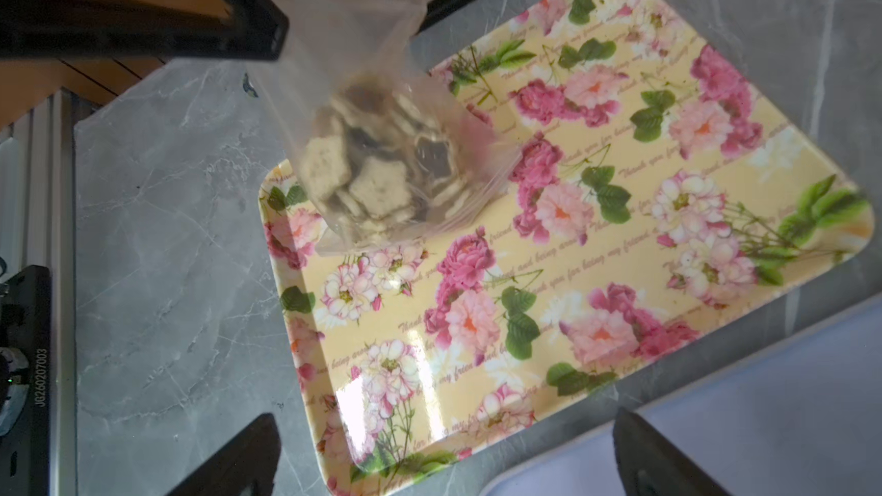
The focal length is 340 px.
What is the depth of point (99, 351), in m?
0.267
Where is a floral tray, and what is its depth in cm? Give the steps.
Location: (604, 255)
Edge pixels: (290, 344), (760, 93)
Size in the image = √((760 − 290)² + (344 − 93)²) = 533 px
True size ≈ 29.6 cm
Distance = focal length × true size ÷ size in the image = 340 × 29.6 ÷ 533 = 18.9 cm
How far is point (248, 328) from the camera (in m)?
0.239
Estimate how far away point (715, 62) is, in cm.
19.4
